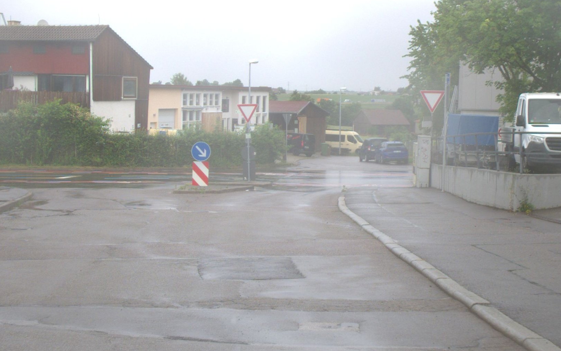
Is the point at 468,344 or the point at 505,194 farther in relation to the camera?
the point at 505,194

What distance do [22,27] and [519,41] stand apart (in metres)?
46.2

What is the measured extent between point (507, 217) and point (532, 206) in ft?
2.80

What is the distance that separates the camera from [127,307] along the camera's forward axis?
37.2 ft

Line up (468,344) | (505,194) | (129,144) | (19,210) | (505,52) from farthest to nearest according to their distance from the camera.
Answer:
(129,144) → (505,52) → (19,210) → (505,194) → (468,344)

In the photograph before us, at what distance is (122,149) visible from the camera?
64.9 metres

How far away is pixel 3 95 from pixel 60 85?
245 inches

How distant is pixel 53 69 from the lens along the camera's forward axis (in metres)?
75.6

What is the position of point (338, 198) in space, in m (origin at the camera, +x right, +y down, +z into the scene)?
(1.58, 0.63, 32.61)

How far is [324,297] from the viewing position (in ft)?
40.5

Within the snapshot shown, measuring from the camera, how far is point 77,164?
64.9m

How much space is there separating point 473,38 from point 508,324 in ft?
97.2

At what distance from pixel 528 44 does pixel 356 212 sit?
13.6m

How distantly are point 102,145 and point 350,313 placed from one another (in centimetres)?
5481

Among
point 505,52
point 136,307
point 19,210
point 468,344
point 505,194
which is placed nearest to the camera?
point 468,344

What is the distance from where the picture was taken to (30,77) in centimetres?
7649

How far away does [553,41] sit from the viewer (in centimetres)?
3835

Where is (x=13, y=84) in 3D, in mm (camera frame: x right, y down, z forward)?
(-17633, -5926, 78013)

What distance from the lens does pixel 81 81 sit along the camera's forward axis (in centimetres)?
7564

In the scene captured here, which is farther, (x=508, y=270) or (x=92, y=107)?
(x=92, y=107)

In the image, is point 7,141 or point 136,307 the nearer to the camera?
point 136,307

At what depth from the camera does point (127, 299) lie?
38.7 ft

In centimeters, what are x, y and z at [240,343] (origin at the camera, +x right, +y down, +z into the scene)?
(-31, 129, 922)
